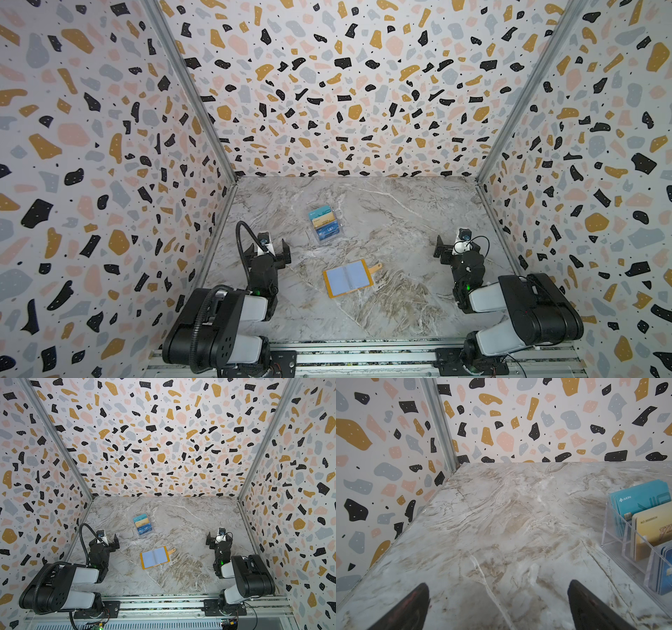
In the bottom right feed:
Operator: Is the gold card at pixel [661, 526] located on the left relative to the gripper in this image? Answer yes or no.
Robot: no
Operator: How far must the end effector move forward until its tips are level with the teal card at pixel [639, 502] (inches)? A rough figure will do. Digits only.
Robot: 4
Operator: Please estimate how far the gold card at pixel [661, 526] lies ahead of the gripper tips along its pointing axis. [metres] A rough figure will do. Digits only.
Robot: 0.08
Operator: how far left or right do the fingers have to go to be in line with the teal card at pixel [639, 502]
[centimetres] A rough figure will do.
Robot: right: 19
